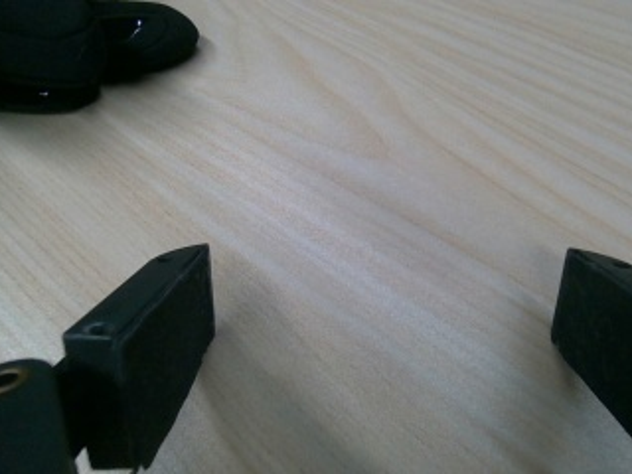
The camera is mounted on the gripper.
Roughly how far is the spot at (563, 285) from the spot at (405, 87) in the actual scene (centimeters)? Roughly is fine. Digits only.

8

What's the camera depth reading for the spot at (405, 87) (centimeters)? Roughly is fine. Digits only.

14

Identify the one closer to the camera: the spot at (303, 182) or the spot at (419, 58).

spot at (303, 182)

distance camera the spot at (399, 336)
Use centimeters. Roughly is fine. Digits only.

10

